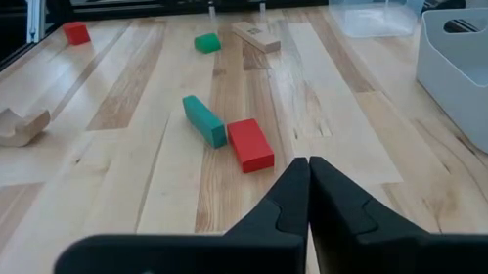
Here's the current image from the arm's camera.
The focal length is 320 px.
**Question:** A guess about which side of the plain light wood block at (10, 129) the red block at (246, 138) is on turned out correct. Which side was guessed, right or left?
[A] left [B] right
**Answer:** [B]

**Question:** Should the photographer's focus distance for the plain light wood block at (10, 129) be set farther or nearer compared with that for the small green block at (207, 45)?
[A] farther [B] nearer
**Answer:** [B]

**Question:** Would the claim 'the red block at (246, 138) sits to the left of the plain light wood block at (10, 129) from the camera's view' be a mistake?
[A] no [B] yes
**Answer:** [B]

